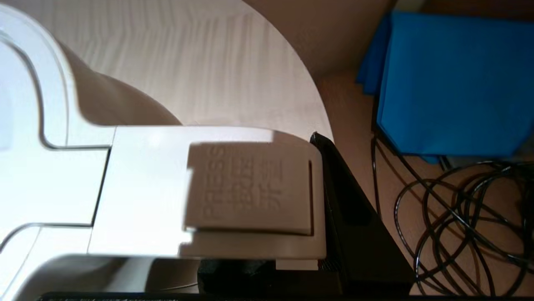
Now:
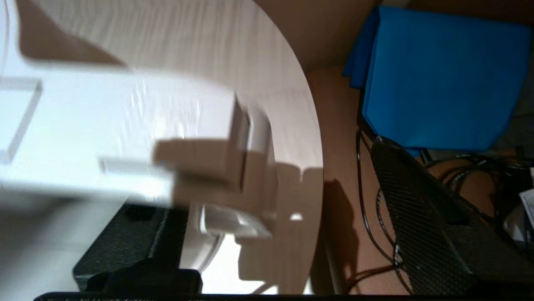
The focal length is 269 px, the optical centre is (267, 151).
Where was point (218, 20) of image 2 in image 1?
[228, 37]
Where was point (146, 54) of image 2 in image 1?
[158, 74]
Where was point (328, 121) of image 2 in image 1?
[342, 129]
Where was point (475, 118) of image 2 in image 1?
[497, 122]
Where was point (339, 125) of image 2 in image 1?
[353, 133]
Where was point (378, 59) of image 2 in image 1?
[392, 66]
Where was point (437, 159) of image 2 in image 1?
[457, 166]
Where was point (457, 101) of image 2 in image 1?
[476, 106]
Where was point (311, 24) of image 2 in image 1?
[321, 31]
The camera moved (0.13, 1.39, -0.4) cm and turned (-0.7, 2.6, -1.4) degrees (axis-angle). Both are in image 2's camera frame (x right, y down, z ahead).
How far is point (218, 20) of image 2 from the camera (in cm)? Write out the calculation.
Same point in image 1: (228, 37)
Lens distortion: small
Corrected for the turn = (228, 37) rotated by (0.7, -2.6, 1.4) degrees = (218, 31)
Disparity in y = 31 - 20 = 11 px
Pixels from centre = 31 - 151 = -120 px
Depth = (focal length * move down - pixels from centre * move ahead) / disparity = (269 * 1.39 - (-120) * (-0.4)) / 11 = (373.91 - 48) / 11 = 325.91 / 11 = 29.6 cm
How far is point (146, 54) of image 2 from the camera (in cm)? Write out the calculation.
Same point in image 1: (158, 74)
Lens distortion: small
Corrected for the turn = (158, 74) rotated by (0.7, -2.6, 1.4) degrees = (145, 66)
Disparity in y = 66 - 54 = 12 px
Pixels from centre = 66 - 151 = -85 px
Depth = (focal length * move down - pixels from centre * move ahead) / disparity = (269 * 1.39 - (-85) * (-0.4)) / 12 = (373.91 - 34) / 12 = 339.91 / 12 = 28.3 cm
